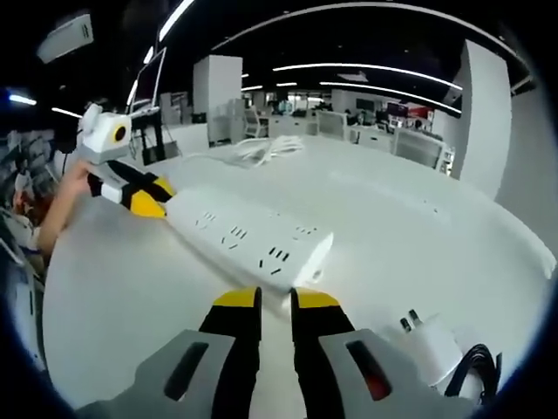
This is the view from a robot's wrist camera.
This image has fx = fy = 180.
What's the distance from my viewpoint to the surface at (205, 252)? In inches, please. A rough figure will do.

Around 7 inches

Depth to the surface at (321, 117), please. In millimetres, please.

Around 2174 millimetres

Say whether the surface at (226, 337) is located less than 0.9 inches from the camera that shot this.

Nope

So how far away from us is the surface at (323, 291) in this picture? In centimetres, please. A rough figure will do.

Around 15 centimetres

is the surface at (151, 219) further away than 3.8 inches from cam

Yep

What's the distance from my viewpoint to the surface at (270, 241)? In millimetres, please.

Around 163 millimetres

